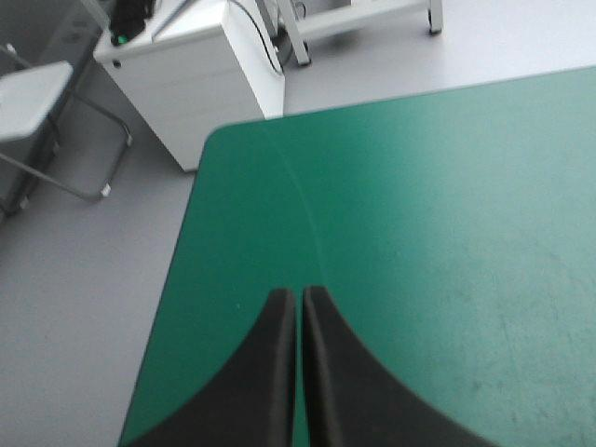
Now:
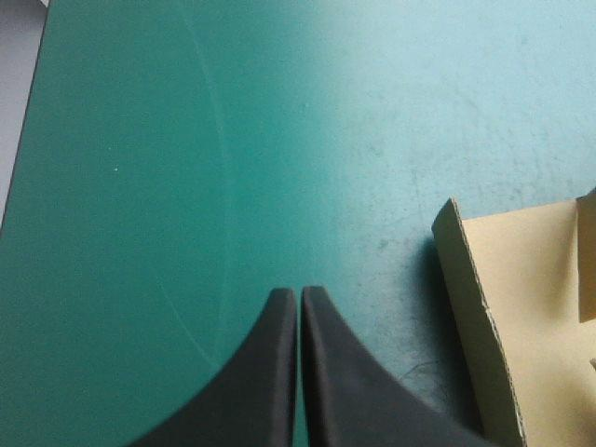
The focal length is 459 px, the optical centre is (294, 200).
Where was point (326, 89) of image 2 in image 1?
[414, 242]
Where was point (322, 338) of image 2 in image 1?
on the gripper
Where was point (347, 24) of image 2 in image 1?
[431, 187]
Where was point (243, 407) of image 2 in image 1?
on the gripper
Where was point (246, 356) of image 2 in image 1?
on the gripper
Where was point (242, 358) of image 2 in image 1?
on the gripper
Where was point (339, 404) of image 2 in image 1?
on the gripper
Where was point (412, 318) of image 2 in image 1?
out of view
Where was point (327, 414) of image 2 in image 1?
on the gripper
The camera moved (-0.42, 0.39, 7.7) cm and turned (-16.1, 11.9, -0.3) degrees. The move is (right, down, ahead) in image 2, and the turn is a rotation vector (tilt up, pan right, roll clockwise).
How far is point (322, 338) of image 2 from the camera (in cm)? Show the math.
Same point in image 1: it moves with the camera, so can't triangulate
Depth ≈ 8.9 cm
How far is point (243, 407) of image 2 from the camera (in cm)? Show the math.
Same point in image 1: it moves with the camera, so can't triangulate
Depth ≈ 6.7 cm
